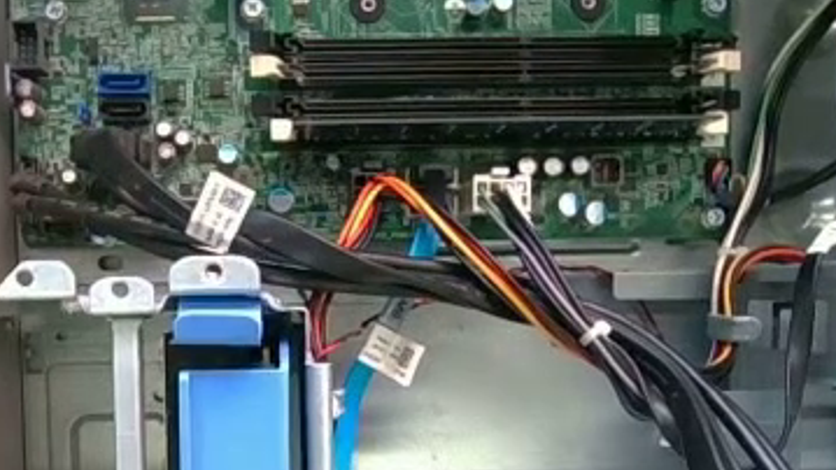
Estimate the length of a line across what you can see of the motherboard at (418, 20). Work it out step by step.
Actual span ≈ 24.1 cm
Edge pixels: (12, 20), (730, 20)
Span in the image = 730 - 12 = 718 px
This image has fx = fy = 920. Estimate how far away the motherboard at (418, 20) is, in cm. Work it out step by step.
Distance from the camera = focal length × actual span / span in the image = 920 × 24.1 / 718 = 30.9 cm
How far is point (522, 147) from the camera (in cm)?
30.8
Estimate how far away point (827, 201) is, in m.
0.324
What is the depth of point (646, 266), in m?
0.328
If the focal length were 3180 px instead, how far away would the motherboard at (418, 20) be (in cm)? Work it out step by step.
Distance from the camera = focal length × actual span / span in the image = 3180 × 24.1 / 718 = 106.7 cm
